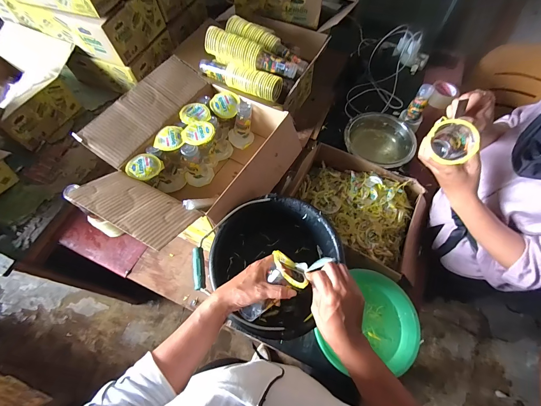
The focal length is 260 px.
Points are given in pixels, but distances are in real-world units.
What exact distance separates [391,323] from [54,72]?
1.250 metres

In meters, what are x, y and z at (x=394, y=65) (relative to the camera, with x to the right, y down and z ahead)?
(0.495, -0.546, 1.049)

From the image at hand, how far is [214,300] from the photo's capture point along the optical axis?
41.7 centimetres

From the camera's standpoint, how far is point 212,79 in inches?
35.47

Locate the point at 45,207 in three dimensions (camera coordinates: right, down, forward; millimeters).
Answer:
(-669, 13, 783)

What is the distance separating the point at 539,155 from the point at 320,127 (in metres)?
0.623

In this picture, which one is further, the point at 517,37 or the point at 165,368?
the point at 517,37

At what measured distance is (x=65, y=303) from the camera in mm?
1336

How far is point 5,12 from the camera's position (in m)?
0.924

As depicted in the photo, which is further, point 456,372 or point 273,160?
point 456,372

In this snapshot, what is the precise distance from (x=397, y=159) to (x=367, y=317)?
1.651 feet

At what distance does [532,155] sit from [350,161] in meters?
0.395

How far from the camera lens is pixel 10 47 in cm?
93.1

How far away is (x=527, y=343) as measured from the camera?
125.6 centimetres

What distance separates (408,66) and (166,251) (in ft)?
3.719

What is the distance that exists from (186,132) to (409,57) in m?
0.955

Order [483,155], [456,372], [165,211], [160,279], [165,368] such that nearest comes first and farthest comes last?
[165,368] → [165,211] → [483,155] → [160,279] → [456,372]

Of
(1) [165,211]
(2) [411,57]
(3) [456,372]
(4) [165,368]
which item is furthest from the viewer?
(3) [456,372]

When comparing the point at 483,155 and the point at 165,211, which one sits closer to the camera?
the point at 165,211

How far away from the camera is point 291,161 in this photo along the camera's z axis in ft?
2.302

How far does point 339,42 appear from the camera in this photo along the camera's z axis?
1359 mm

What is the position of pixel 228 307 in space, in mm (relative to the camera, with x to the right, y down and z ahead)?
(-68, 167, 422)

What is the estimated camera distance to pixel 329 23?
0.932 meters
